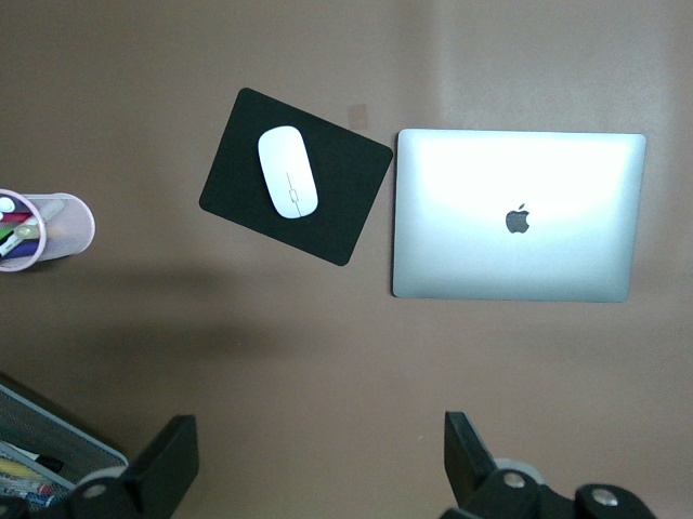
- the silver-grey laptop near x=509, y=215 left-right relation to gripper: Right
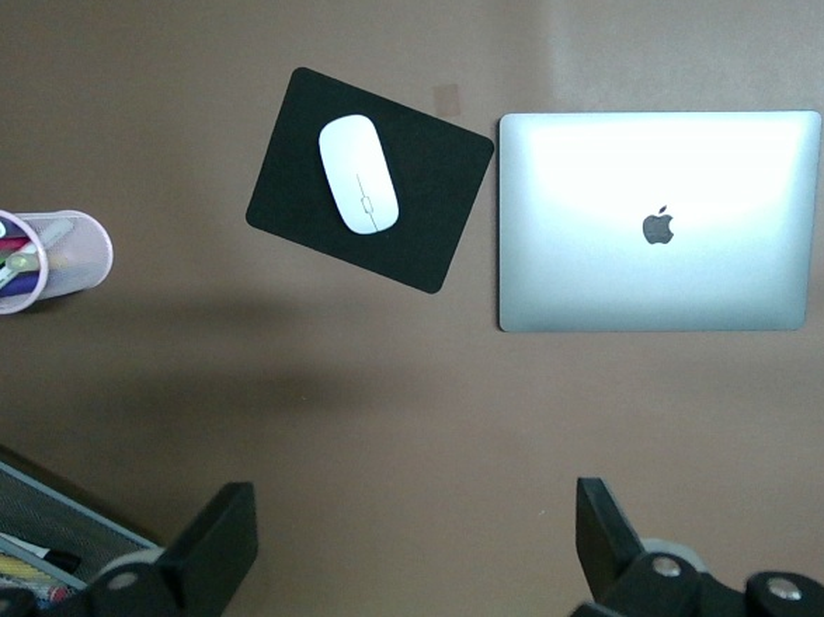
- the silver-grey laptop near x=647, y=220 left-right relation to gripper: Right
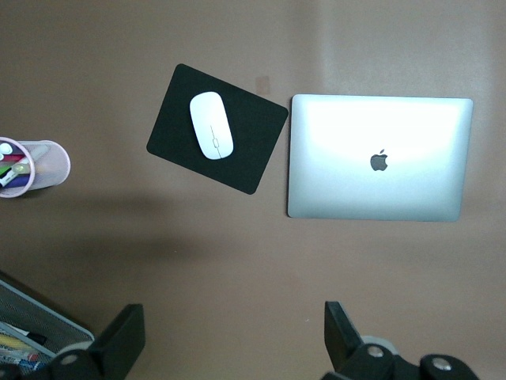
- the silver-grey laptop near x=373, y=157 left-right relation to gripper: Right
